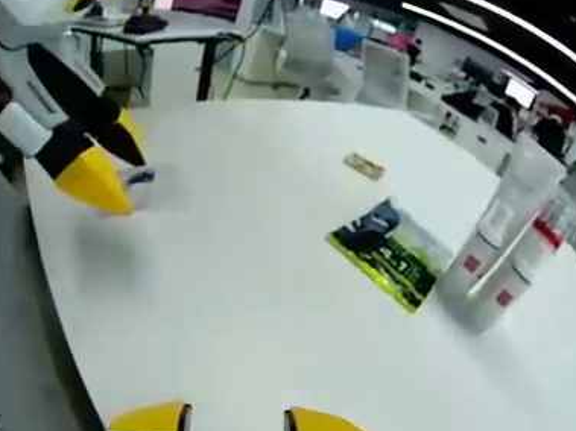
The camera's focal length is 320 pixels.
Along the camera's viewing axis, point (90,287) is 19.6 centimeters out.
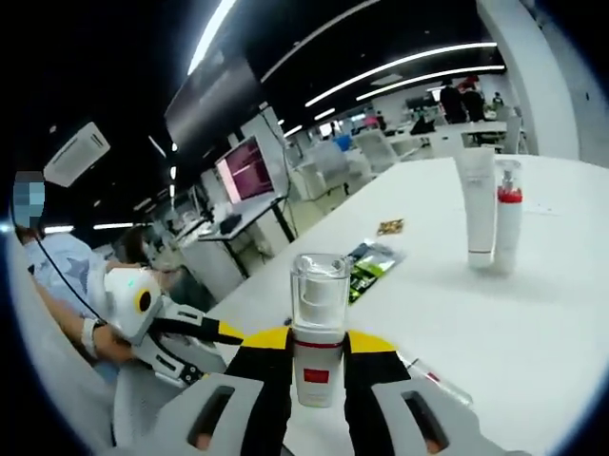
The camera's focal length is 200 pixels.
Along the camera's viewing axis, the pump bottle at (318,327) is 9.1 centimeters out.
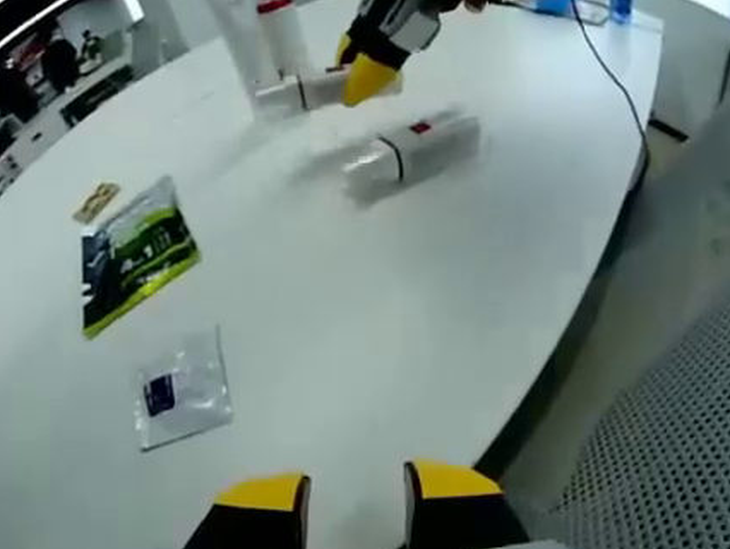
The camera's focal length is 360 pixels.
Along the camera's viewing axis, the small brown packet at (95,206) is 34.2 centimeters out.
